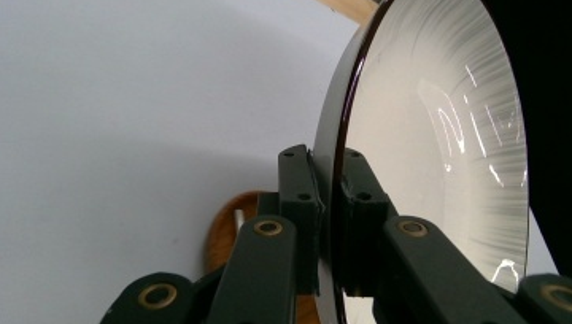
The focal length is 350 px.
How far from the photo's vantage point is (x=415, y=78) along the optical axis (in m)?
0.175

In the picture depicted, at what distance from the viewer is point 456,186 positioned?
195mm

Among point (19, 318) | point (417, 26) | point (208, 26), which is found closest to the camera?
point (19, 318)

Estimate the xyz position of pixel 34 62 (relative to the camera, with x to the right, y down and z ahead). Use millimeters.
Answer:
(-111, -44, 151)

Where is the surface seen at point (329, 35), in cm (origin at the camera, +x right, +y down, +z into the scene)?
(4.1, -12.0, 33.1)

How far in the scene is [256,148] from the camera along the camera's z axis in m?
0.217

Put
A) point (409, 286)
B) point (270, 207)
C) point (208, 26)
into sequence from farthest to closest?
point (208, 26), point (270, 207), point (409, 286)

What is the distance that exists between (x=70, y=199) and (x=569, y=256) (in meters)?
0.708

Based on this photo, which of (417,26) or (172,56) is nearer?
(417,26)

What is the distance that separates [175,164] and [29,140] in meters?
0.062

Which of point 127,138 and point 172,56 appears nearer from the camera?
point 127,138

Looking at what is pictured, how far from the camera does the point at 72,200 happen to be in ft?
0.461

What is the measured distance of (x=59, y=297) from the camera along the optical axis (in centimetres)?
12.5

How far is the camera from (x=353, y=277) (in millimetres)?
83

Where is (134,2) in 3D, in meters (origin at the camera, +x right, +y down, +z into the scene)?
(-0.088, -0.092, 0.200)

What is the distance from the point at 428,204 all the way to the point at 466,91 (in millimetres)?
65

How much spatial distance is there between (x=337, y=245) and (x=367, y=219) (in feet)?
0.038

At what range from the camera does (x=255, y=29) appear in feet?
0.858

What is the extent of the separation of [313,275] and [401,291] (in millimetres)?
23

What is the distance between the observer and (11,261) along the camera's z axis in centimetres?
12.1

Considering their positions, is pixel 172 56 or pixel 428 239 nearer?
pixel 428 239

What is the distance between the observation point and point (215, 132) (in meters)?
0.201

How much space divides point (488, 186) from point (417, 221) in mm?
149
